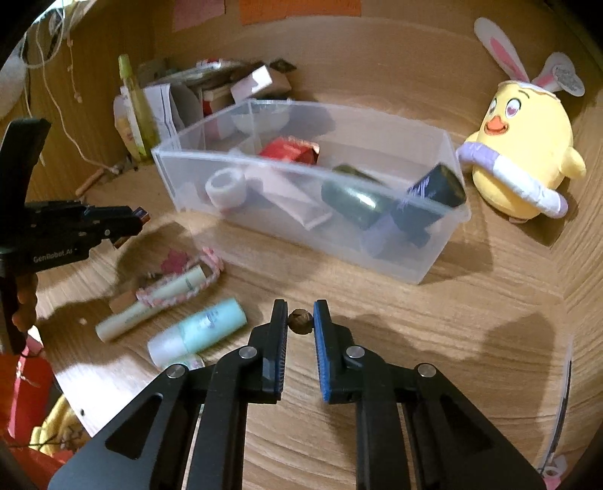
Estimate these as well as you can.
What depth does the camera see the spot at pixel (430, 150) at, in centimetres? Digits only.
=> 21.1
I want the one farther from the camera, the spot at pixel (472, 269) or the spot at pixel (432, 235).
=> spot at pixel (472, 269)
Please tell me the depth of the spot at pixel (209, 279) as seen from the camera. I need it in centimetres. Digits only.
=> 16.1
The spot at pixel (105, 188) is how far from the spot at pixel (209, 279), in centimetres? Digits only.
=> 35.5
